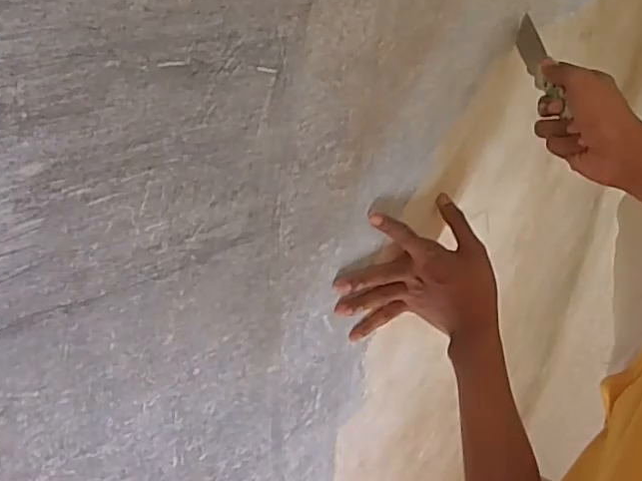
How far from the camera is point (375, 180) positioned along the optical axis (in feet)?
1.618

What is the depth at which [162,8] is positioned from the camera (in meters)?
0.275

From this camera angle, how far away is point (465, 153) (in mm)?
602

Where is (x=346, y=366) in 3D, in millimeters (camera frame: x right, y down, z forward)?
(21, 123, 593)

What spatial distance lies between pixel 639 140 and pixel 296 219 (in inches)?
10.42

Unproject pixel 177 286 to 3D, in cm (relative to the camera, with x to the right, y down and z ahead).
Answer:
(-8.9, 2.9, 37.1)

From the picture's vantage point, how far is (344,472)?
27.89 inches

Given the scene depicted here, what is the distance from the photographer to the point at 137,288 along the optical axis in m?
0.346

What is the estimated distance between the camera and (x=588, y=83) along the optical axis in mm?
452

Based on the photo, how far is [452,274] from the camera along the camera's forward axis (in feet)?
1.848

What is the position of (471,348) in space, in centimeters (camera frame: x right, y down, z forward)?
(13.5, 10.3, 55.6)

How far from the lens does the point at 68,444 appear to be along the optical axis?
344 millimetres

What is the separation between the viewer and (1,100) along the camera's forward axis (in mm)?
234
